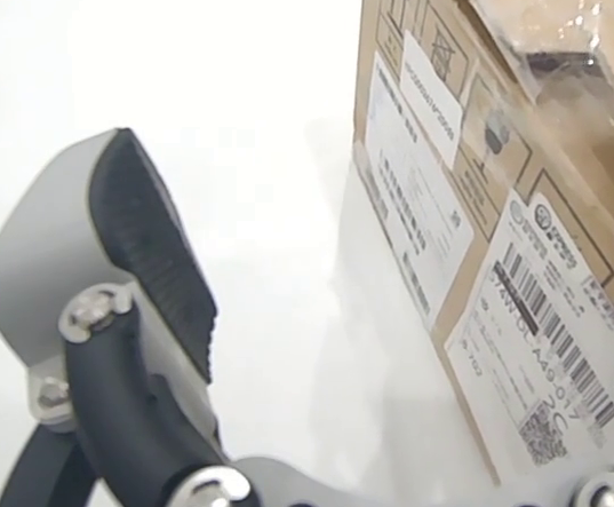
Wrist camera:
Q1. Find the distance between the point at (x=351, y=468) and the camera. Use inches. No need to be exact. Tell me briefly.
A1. Somewhere near 10 in.

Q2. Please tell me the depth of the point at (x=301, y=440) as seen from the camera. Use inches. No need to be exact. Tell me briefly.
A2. Roughly 10 in from the viewpoint.

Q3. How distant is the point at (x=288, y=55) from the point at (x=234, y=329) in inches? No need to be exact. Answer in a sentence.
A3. My estimate is 8 in.

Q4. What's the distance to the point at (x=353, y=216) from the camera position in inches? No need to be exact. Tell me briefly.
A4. Maybe 12 in.

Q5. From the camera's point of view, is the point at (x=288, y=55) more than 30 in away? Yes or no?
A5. no

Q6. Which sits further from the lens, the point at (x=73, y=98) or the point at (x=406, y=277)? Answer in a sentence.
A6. The point at (x=73, y=98), it's more distant.

